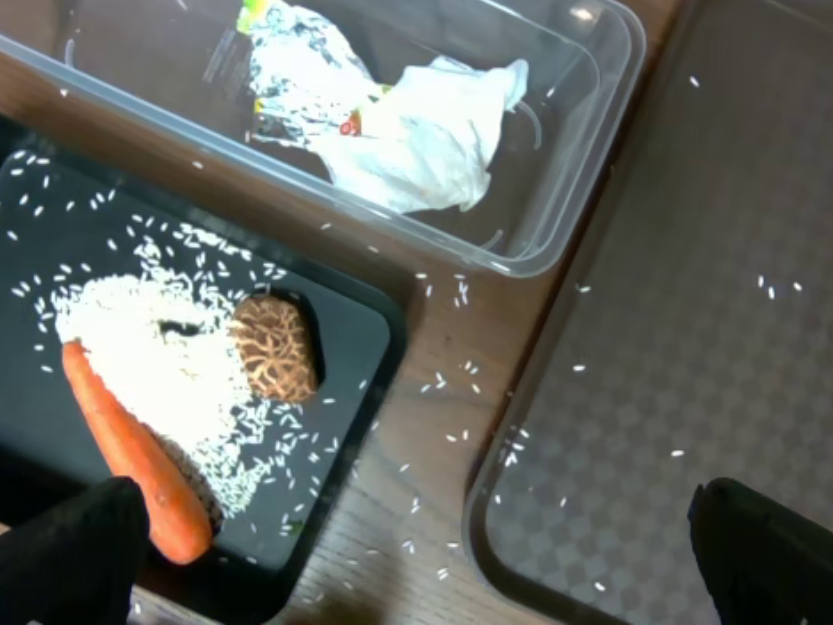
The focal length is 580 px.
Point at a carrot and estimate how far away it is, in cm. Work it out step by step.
Position in the image: (137, 458)
Edges: (72, 344), (196, 556)
Span in pixels = sqrt((196 - 72)^2 + (556 - 344)^2) = 246 px
True span ≈ 13.9 cm
Distance from the camera = focal length * true span / span in pixels = 580 * 13.9 / 246 = 32.8 cm
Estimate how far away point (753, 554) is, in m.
0.080
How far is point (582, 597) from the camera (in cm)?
33.6
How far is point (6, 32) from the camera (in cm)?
33.9
